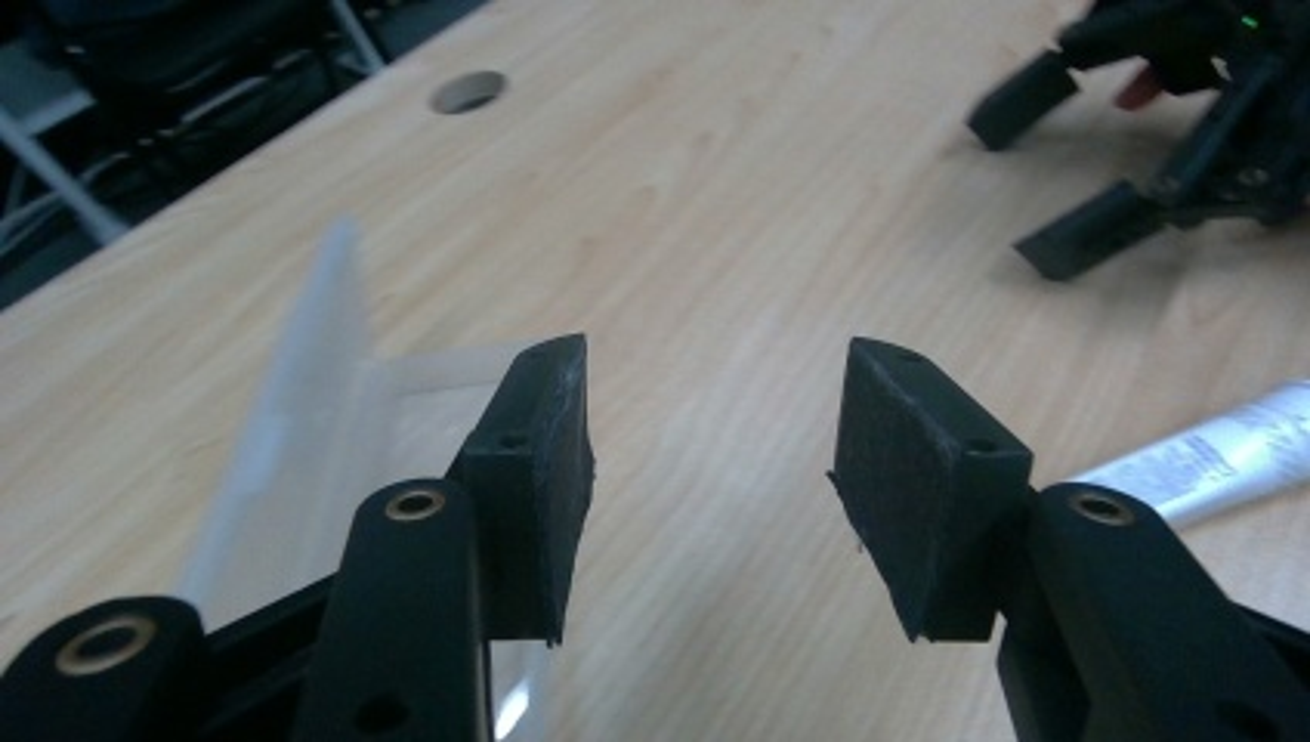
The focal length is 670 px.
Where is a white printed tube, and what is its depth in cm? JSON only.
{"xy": [1234, 459], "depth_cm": 17.7}
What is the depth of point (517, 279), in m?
0.298
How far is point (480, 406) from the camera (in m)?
0.256
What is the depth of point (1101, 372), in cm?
22.2
